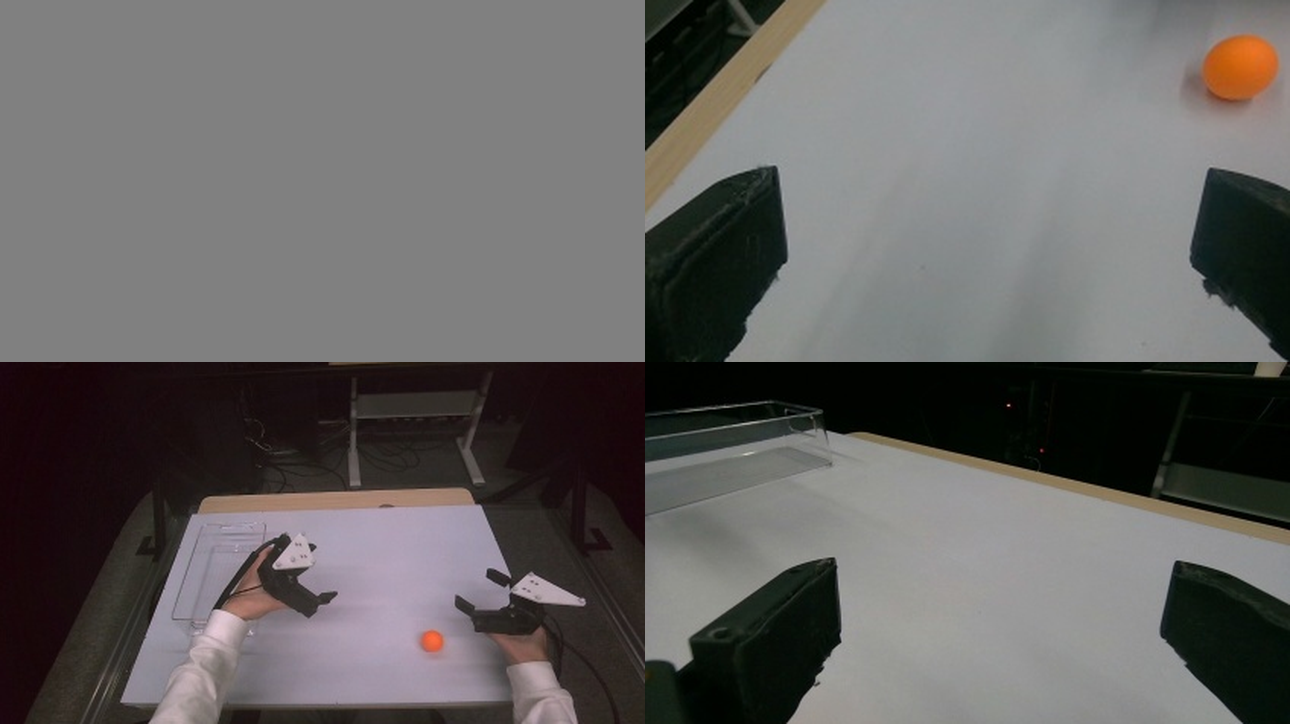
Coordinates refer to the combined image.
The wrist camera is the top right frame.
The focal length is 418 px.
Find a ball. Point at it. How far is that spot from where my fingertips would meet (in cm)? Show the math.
Where the fingertips would meet: at (988, 177), depth ≈ 11.2 cm
Ball: at (1241, 68), depth ≈ 24.9 cm
Forward = object depth − fingertip depth = 24.9 − 11.2 = 13.7 cm
Right of the fingertips ≈ 16.5 cm
Down from the fingertips ≈ -5.8 cm
Straight-line distance = √(forward² + right² + down²) = √(13.7² + 16.5² + (-5.8)²) = 22.2 cm
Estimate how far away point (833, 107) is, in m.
0.362
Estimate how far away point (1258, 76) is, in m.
0.247
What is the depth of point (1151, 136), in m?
0.271
